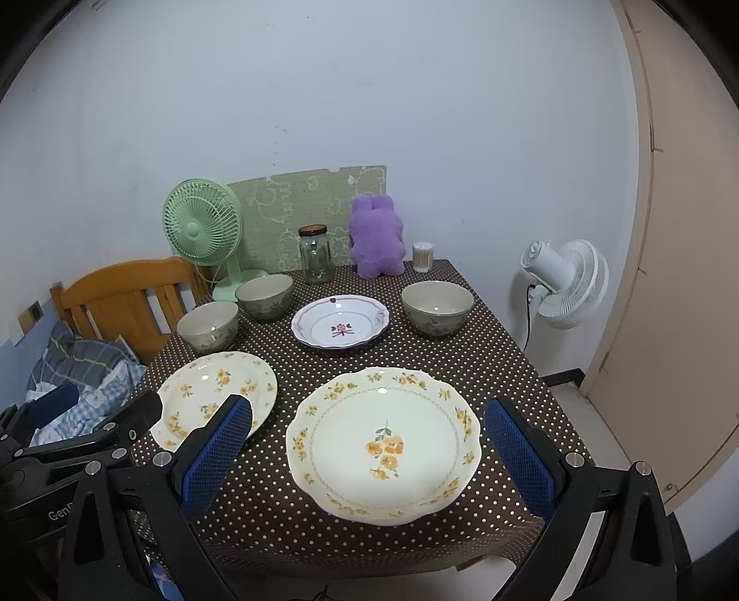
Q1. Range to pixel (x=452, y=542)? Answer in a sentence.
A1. The camera is separated from pixel (x=452, y=542) by 196 mm.

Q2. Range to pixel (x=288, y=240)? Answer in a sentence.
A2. The camera is separated from pixel (x=288, y=240) by 752 mm.

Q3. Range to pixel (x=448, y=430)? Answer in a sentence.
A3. The camera is separated from pixel (x=448, y=430) by 293 mm.

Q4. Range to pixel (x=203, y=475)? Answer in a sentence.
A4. The camera is separated from pixel (x=203, y=475) by 68 mm.

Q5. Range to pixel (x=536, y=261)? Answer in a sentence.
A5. The camera is separated from pixel (x=536, y=261) by 645 mm.

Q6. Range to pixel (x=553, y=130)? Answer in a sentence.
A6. The camera is separated from pixel (x=553, y=130) by 600 mm.

